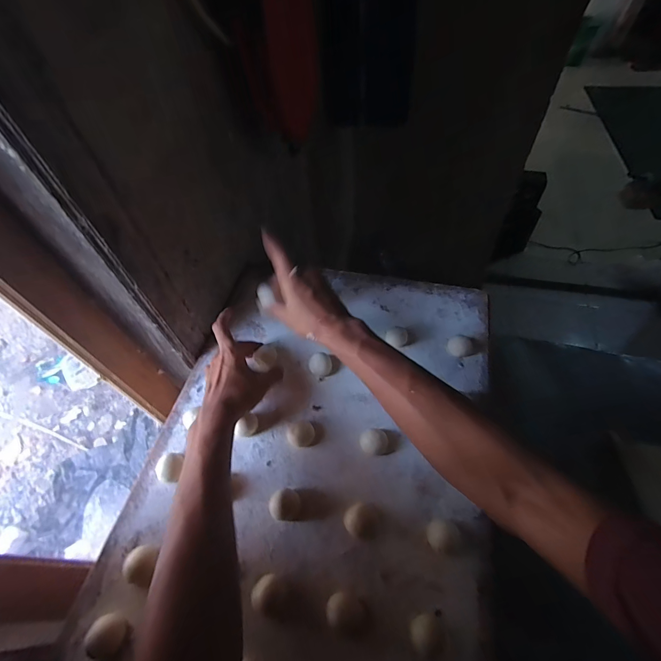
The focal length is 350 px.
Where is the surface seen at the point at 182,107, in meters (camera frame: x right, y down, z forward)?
(-0.182, -0.273, 0.440)

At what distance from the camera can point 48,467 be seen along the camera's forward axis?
145.9 cm

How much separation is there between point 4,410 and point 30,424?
179mm

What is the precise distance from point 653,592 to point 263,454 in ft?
1.205

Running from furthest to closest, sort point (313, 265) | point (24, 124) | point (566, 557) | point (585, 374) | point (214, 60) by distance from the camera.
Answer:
1. point (313, 265)
2. point (585, 374)
3. point (214, 60)
4. point (24, 124)
5. point (566, 557)

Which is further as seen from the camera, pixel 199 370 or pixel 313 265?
pixel 313 265

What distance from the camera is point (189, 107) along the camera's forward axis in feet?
1.482

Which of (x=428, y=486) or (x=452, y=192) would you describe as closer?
(x=428, y=486)

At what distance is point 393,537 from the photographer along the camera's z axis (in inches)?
14.82

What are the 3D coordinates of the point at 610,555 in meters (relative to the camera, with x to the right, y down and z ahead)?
(0.186, 0.150, 0.225)

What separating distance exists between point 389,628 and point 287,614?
0.335 ft

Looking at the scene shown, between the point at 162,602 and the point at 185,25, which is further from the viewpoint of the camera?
the point at 185,25

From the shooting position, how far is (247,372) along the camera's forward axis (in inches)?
16.98

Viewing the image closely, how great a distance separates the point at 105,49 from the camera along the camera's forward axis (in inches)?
12.96

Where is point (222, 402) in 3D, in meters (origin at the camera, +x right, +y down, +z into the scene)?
(-0.119, 0.079, 0.383)

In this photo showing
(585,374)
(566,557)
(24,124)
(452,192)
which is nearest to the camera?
(566,557)

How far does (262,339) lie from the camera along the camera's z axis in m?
0.542

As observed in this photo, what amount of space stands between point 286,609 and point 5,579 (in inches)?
11.45

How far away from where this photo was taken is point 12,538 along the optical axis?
1.271 meters

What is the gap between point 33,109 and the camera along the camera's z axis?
0.277m

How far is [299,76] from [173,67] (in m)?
0.237

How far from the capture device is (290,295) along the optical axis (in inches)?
16.55

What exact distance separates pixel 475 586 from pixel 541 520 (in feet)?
0.475
